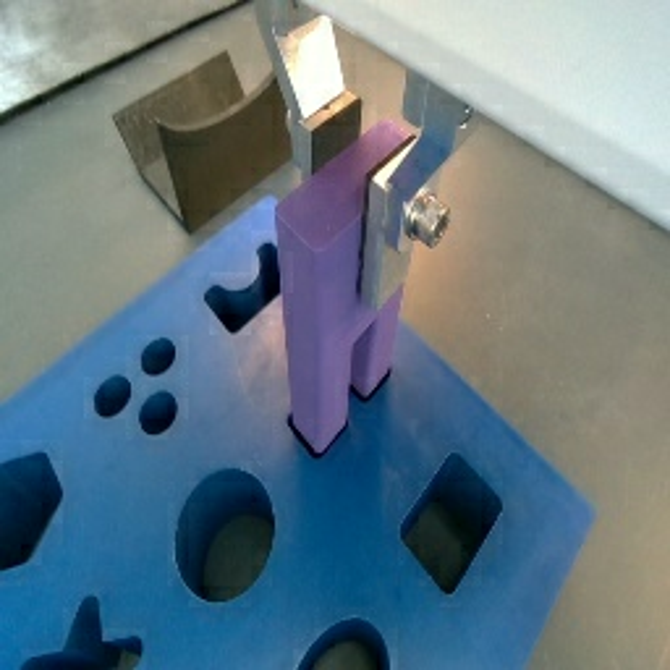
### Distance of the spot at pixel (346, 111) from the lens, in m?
0.136

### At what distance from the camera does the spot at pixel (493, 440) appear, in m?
0.196

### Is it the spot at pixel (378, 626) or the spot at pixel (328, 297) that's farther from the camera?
spot at pixel (378, 626)

